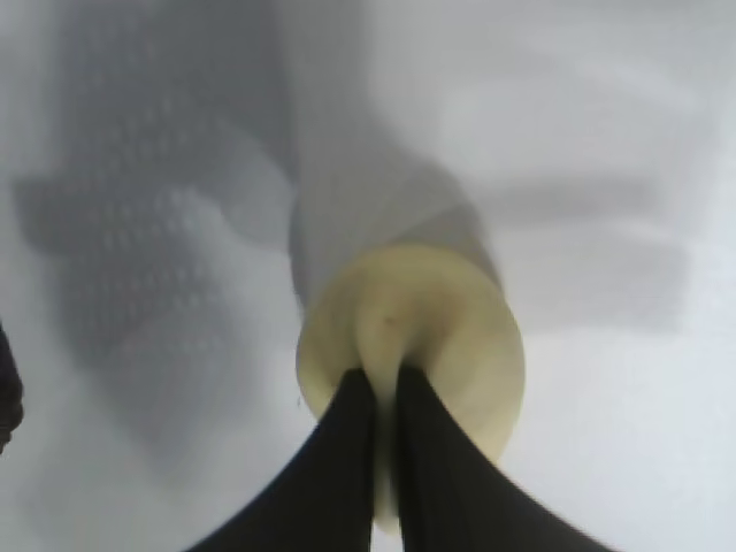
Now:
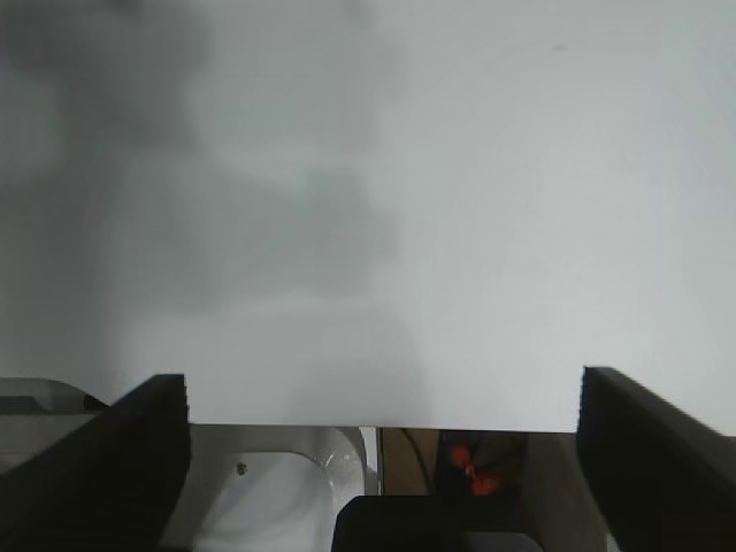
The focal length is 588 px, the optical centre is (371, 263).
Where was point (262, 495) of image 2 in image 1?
out of view
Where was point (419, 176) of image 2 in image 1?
out of view
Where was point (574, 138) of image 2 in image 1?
out of view
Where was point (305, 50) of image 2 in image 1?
out of view
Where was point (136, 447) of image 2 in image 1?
on the gripper
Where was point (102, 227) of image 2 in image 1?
out of view
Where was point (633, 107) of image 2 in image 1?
out of view
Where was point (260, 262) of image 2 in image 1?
out of view
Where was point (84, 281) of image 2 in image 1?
out of view
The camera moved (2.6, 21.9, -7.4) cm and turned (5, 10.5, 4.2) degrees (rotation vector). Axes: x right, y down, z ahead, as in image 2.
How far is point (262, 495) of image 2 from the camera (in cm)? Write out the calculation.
In image 1: out of view, so can't triangulate
Depth by eye ~ 43.0 cm
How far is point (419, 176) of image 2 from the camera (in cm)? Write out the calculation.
In image 1: out of view, so can't triangulate
Depth by eye ~ 27.4 cm
